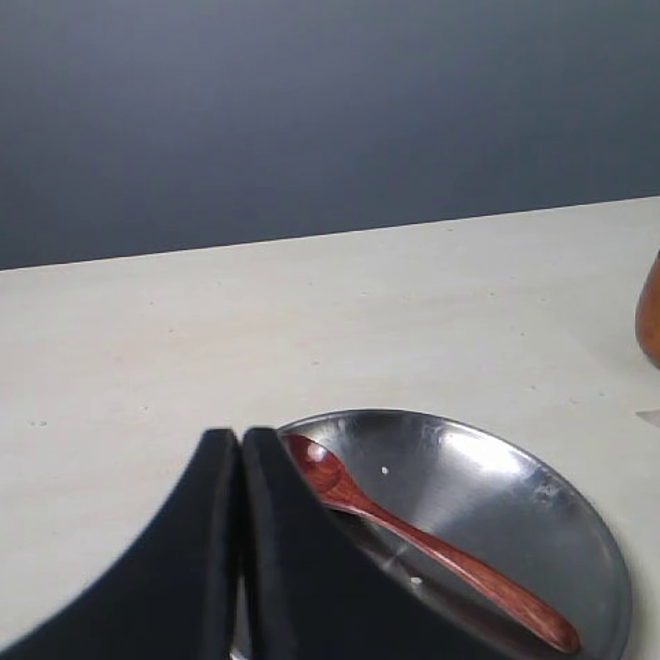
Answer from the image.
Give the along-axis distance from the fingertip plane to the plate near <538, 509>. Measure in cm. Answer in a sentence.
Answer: The gripper's remaining advance to be level with the plate near <538, 509> is 18.5 cm.
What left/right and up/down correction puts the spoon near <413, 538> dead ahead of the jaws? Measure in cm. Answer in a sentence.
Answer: The alignment correction needed for the spoon near <413, 538> in the gripper frame is 8.6 cm to the right and 15.2 cm down.
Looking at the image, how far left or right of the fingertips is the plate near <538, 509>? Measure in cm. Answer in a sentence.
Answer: Compared with the fingertips, the plate near <538, 509> sits off to the side by 15.3 cm to the right.
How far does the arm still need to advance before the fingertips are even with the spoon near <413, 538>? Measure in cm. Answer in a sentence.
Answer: Along where the gripper points, the separation between its tips and the spoon near <413, 538> is 16.7 cm.
